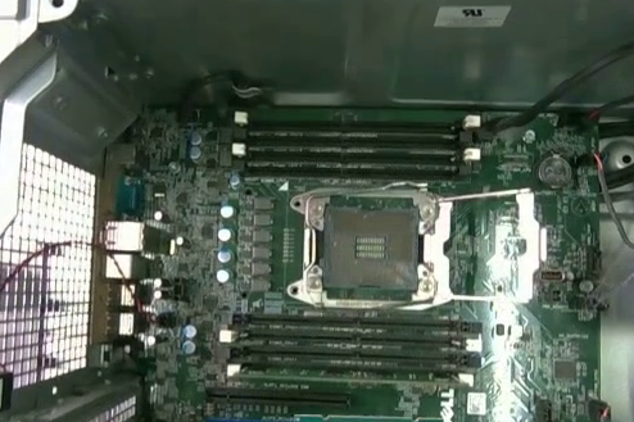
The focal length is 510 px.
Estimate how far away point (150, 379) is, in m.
0.33
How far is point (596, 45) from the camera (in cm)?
23.4
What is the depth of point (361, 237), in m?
0.32
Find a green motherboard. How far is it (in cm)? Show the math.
Location: (356, 262)
Edge pixels: (153, 325), (598, 334)
Apparent size = sqrt((598 - 153)^2 + (334 - 325)^2) = 445 px
True size: about 27.8 cm
Depth = focal length * true size / apparent size = 510 * 27.8 / 445 = 31.9 cm
